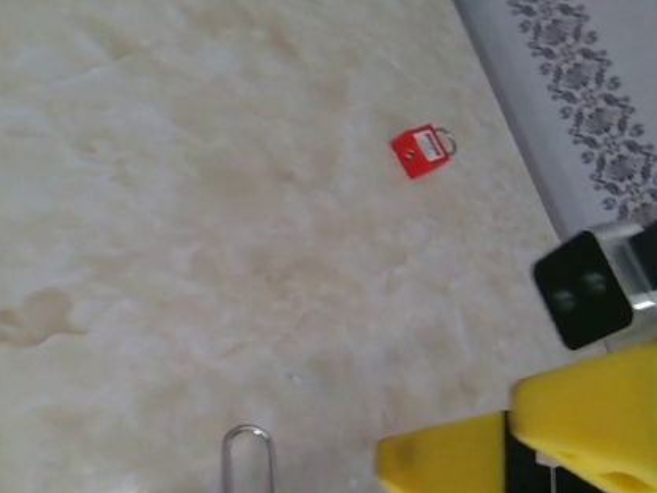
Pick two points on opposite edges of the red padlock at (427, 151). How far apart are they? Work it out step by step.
Actual span ≈ 3.7 cm
Edge pixels: (415, 129), (436, 167)
Span in pixels = √((436 - 415)² + (167 - 129)²) = 43 px
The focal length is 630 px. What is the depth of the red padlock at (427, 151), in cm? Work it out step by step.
Distance from the camera = focal length · actual span / span in pixels = 630 · 3.7 / 43 = 54.2 cm
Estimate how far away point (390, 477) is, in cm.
24.3
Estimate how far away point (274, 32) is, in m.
0.505
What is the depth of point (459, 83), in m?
0.679
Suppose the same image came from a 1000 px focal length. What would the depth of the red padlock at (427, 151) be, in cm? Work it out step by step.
Distance from the camera = focal length · actual span / span in pixels = 1000 · 3.7 / 43 = 86.0 cm
